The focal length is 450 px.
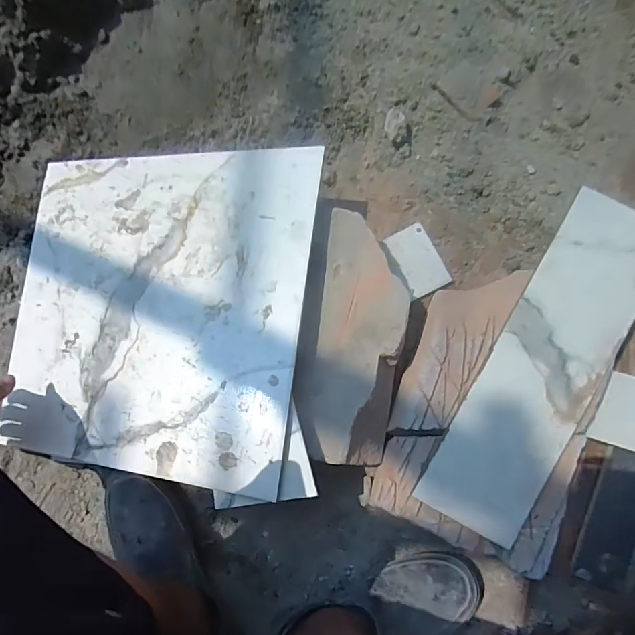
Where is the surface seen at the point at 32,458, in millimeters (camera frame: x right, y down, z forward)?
(-390, 193, 549)

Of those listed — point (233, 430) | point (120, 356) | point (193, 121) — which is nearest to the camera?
point (233, 430)

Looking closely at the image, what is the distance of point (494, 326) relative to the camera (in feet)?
1.803

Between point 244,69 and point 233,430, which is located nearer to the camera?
point 233,430

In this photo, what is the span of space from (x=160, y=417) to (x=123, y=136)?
0.423 meters

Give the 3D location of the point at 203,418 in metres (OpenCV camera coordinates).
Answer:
(-0.132, 0.117, 0.489)

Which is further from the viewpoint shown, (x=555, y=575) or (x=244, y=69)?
(x=244, y=69)

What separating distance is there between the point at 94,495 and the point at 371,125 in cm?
64.0

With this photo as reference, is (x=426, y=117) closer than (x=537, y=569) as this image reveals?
No

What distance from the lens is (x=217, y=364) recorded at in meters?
0.500

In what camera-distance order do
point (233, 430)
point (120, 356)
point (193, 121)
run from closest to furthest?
point (233, 430)
point (120, 356)
point (193, 121)

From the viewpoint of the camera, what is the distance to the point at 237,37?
69.3cm

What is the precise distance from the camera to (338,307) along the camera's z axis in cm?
54.3

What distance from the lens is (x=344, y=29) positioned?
705 mm

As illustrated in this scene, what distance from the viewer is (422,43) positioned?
2.314ft

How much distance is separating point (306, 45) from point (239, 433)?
55.9cm

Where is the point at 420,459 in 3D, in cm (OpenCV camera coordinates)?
(11.8, 16.8, 52.5)

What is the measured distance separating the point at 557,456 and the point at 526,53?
1.792ft

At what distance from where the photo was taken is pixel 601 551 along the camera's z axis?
22.15 inches

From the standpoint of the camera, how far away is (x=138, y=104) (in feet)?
2.197

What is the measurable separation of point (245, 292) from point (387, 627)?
1.364 ft

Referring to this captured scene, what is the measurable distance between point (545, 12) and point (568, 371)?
518 millimetres

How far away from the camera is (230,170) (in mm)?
569
